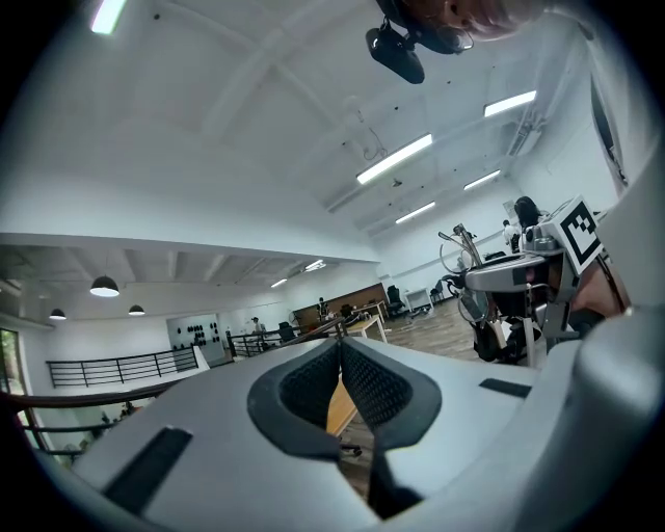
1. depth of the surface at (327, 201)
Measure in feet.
12.1
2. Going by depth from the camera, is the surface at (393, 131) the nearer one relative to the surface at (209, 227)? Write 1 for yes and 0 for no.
0
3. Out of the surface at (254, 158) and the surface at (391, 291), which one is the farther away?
surface at (391, 291)
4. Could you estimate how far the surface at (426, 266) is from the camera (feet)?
17.1
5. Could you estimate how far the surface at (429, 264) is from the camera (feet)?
16.9
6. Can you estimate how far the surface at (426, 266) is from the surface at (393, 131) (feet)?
14.7
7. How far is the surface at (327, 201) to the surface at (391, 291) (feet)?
13.0
